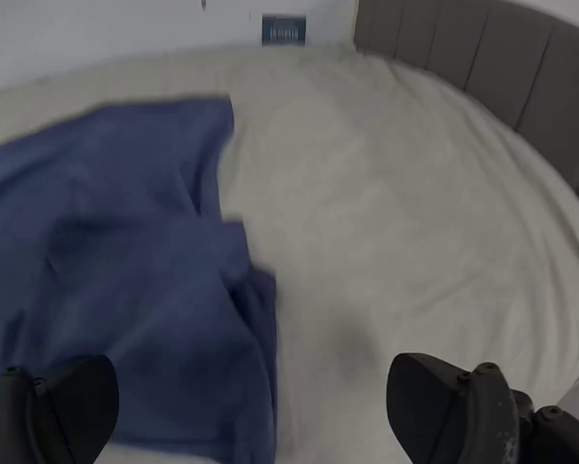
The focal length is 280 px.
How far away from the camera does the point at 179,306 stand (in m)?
0.18

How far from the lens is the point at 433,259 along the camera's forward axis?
9.31 inches

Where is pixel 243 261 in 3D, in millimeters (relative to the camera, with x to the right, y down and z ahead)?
(-35, 23, 209)

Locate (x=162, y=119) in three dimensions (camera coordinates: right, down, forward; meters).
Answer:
(-0.171, -0.155, 0.329)

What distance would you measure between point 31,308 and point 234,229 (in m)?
0.19

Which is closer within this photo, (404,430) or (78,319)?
(404,430)

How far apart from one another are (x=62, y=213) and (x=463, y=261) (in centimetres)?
40.9

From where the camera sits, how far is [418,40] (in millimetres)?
575

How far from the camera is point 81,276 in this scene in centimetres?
18.0

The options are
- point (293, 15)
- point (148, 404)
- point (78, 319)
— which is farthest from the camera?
point (293, 15)

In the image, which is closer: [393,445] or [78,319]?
[393,445]

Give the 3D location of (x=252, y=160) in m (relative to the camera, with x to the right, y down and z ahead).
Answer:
(-0.041, -0.082, 0.305)

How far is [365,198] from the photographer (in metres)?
0.28

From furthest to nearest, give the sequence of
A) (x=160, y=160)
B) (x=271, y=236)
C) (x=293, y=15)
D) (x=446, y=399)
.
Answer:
1. (x=293, y=15)
2. (x=160, y=160)
3. (x=271, y=236)
4. (x=446, y=399)

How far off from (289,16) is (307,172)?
0.97 meters

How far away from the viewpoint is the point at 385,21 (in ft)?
2.24

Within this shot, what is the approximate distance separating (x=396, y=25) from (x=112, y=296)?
937 mm

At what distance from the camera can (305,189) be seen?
281 millimetres

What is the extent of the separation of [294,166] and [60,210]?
0.868ft

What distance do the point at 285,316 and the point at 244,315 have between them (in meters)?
0.03

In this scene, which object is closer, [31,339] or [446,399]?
[446,399]

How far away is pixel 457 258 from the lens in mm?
238

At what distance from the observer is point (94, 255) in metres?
0.20
